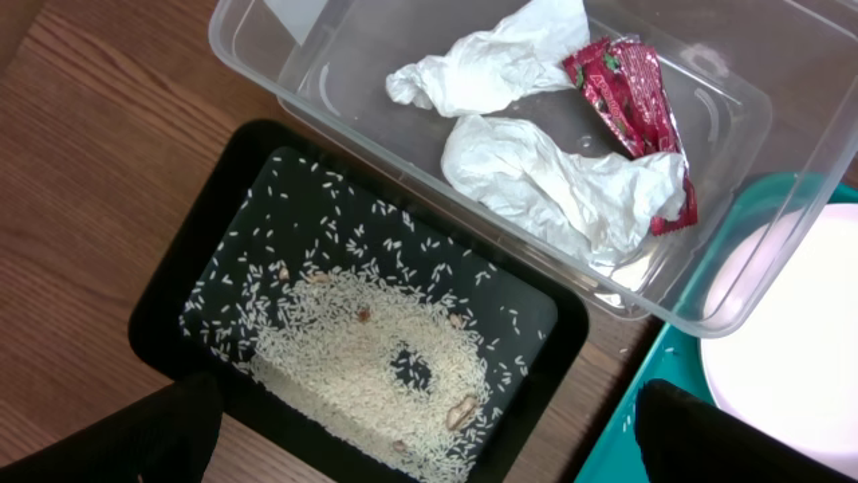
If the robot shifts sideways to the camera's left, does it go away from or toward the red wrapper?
Away from.
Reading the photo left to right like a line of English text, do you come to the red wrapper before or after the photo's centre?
After.
